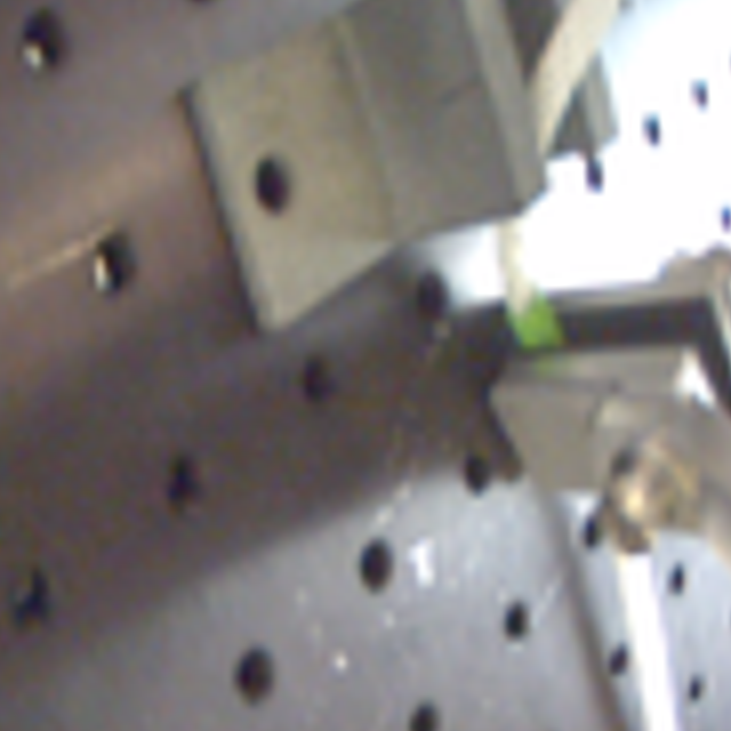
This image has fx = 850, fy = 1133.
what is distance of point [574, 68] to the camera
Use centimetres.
11.4 cm
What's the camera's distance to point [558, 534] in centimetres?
15.5 cm
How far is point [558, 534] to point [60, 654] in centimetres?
9.3 cm
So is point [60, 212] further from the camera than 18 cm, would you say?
no
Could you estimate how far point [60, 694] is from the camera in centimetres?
10.0 cm
